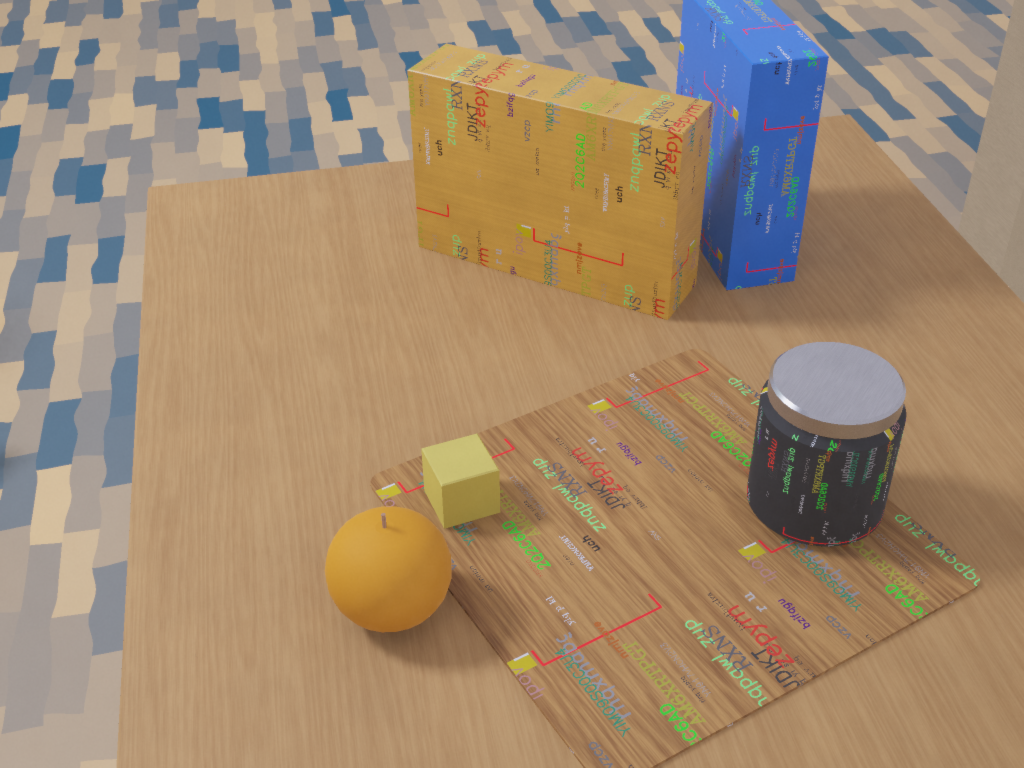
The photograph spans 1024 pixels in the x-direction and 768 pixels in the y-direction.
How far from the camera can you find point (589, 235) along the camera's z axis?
999 millimetres

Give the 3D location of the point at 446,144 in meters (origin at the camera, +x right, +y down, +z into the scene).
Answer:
(-0.053, -0.195, 1.019)

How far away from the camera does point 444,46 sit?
1.03m

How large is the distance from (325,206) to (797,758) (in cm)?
68.2

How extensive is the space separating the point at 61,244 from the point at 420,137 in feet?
5.79

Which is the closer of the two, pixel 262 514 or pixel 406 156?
pixel 262 514

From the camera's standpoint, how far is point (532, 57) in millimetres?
3281

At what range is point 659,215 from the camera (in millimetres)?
955

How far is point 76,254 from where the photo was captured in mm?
2544

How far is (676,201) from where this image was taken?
37.02 inches

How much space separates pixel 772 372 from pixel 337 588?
29.5 centimetres

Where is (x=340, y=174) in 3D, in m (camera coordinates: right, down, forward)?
(-0.165, -0.201, 1.203)

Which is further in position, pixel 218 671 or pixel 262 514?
pixel 262 514

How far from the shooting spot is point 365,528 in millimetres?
729

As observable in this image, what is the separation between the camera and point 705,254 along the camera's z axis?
107.8 cm

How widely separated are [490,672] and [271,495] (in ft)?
0.70

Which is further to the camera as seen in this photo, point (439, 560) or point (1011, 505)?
point (1011, 505)
